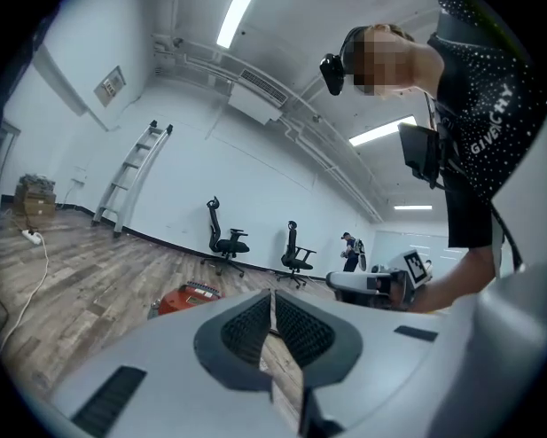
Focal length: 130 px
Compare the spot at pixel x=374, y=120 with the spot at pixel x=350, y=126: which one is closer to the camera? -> The spot at pixel x=374, y=120, it seems.
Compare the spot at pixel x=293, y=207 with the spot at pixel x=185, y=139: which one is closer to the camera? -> The spot at pixel x=185, y=139, it seems.
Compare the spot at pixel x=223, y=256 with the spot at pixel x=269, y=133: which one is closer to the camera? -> The spot at pixel x=223, y=256, it seems.
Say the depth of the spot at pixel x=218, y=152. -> That's 2.34 m.
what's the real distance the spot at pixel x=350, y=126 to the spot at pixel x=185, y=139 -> It comes to 3.59 m.
